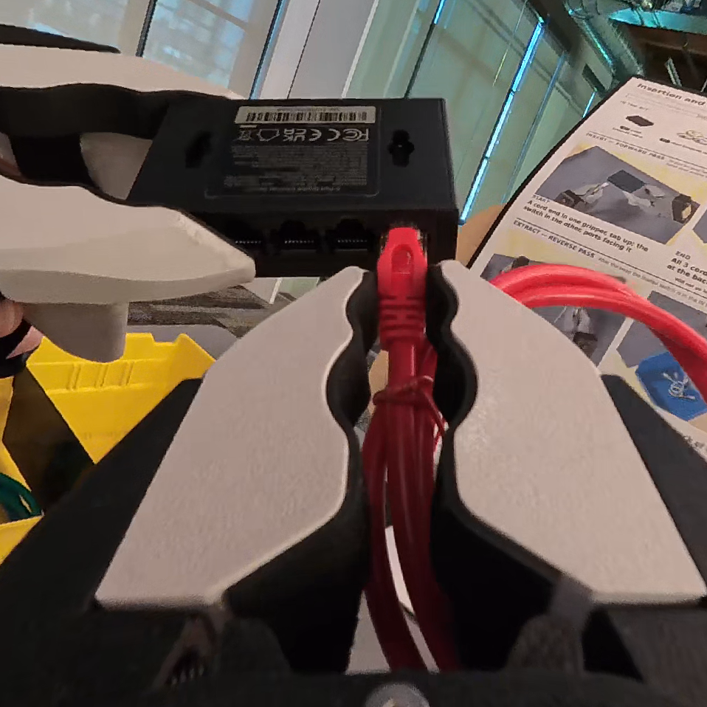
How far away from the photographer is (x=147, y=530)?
0.07 metres

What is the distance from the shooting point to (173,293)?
0.482ft

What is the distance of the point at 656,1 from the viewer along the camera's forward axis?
3.72 metres

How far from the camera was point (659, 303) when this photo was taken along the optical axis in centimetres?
43.8

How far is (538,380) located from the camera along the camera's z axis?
0.09 metres

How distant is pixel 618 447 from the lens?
3.16 inches

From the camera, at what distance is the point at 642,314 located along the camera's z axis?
6.30 inches

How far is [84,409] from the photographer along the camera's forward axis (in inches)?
22.02

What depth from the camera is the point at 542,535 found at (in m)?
0.07
